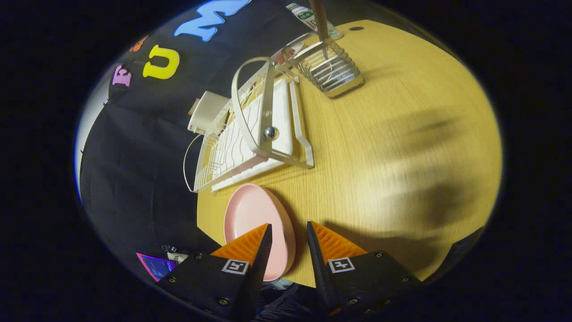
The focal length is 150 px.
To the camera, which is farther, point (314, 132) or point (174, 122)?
point (174, 122)

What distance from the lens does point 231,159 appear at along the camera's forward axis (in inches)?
14.00

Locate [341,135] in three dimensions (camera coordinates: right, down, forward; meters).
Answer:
(0.061, -0.043, 0.167)

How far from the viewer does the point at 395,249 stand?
0.283ft

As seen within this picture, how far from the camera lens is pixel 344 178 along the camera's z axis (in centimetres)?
14.9

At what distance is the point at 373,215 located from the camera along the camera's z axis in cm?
11.5

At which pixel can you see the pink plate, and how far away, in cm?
(254,214), 23.2 cm

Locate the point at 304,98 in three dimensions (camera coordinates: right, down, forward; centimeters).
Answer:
(2.4, -14.2, 23.8)

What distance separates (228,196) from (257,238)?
277 millimetres

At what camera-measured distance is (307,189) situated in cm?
17.9

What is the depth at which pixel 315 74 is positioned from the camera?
15.9 centimetres

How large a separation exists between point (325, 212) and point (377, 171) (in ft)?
0.249

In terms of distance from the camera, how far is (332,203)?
0.150 m

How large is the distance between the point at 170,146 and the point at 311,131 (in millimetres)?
1169

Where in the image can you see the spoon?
(321, 27)

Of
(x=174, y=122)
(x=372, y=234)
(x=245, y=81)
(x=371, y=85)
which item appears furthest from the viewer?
(x=174, y=122)

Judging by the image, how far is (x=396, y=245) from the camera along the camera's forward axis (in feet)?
0.286

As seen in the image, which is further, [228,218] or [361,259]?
[228,218]

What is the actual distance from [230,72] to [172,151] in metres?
0.800
